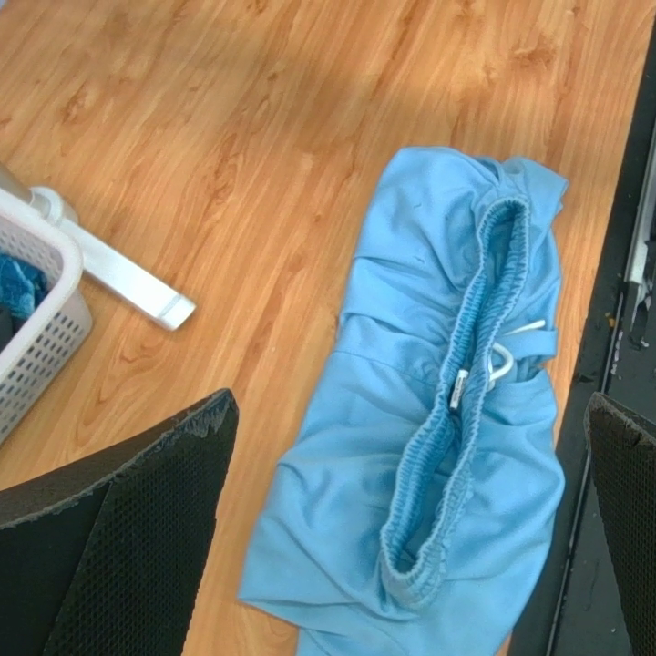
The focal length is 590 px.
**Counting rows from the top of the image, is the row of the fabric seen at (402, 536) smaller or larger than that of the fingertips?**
larger

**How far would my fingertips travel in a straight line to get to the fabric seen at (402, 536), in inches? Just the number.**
10.9

